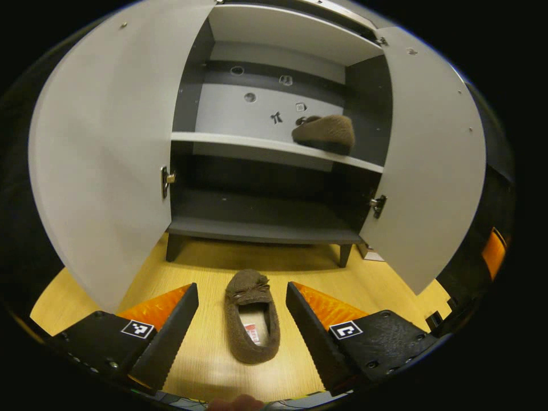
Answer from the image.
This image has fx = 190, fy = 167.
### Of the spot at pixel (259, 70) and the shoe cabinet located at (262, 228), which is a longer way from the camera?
spot at pixel (259, 70)

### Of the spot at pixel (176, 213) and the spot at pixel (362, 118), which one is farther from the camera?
spot at pixel (362, 118)

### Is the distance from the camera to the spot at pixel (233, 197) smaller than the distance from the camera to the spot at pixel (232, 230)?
No

